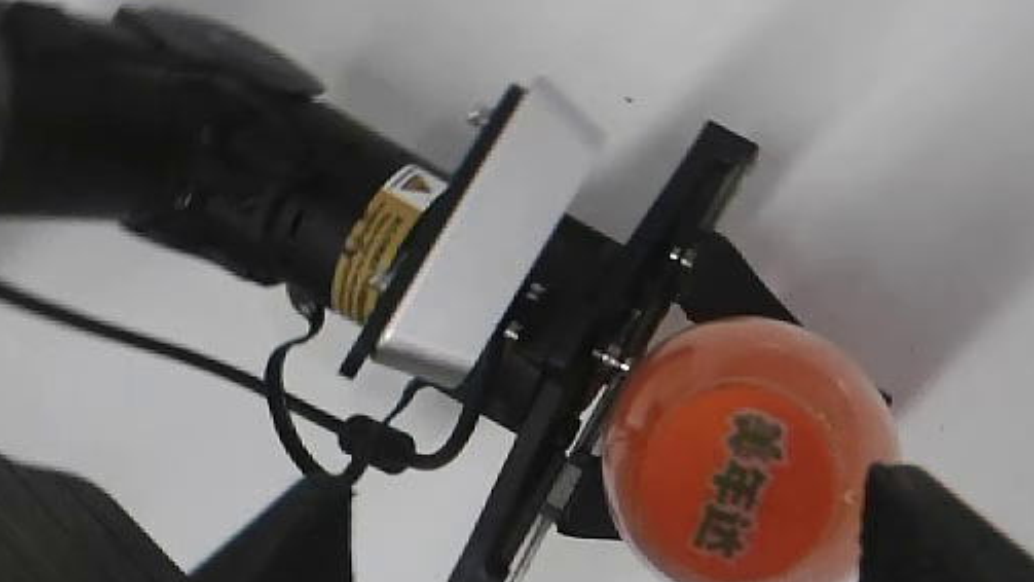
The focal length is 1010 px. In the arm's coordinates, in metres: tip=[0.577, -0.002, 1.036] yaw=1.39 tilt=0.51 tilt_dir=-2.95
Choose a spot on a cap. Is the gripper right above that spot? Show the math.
Cap: pixel (749, 461)
Spot straight below the gripper: (645, 516)
Error right in the picture ~ 0.016 m
Error up in the picture ~ 0.008 m
Picture right, in the arm's axes = (cos(yaw), sin(yaw)) = (cos(1.39), sin(1.39)) = (0.180, 0.984)
Picture up, in the arm's axes = (-sin(yaw), cos(yaw)) = (-0.984, 0.180)
Move = error right * picture right + error up * picture up = 0.016 * (0.180, 0.984) + 0.008 * (-0.984, 0.180) = (-0.005, 0.017) m
Target = tip + move = (0.577, -0.002) + (-0.005, 0.017) = (0.572, 0.015) m
Distance to move = sqrt((-0.005)**2 + 0.017**2) = 0.018 m
Lined up (within 0.02 m)? 0.018 < 0.02, so yes
